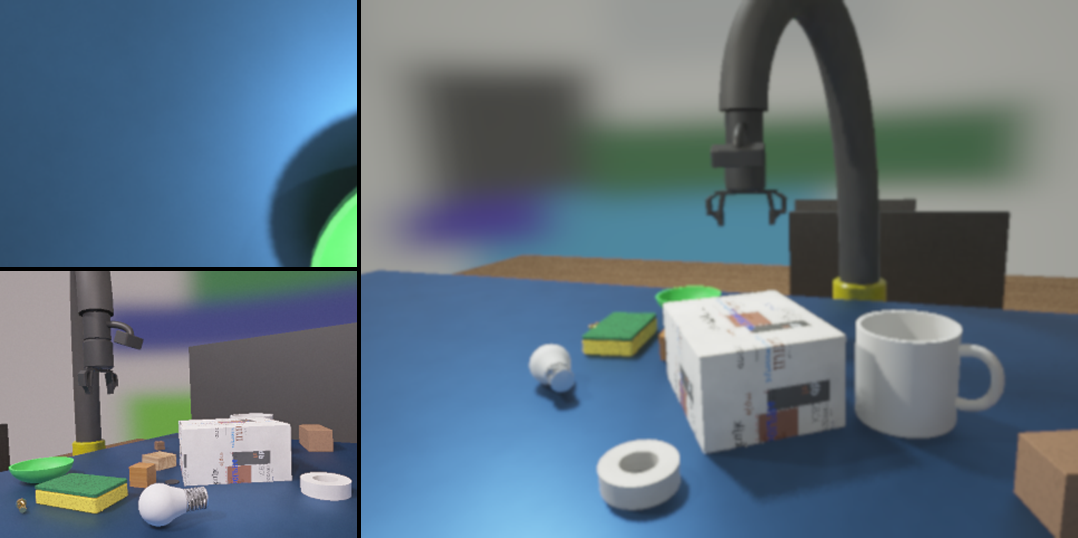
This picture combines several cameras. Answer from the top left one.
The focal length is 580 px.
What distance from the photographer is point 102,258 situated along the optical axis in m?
0.266

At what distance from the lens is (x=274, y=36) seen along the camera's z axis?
0.761 feet

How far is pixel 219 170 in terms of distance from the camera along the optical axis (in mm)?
250

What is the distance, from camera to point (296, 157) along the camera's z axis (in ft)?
0.811

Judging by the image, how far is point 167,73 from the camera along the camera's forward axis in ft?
0.782

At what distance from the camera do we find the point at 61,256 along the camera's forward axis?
26.6cm

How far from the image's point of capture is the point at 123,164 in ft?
0.824
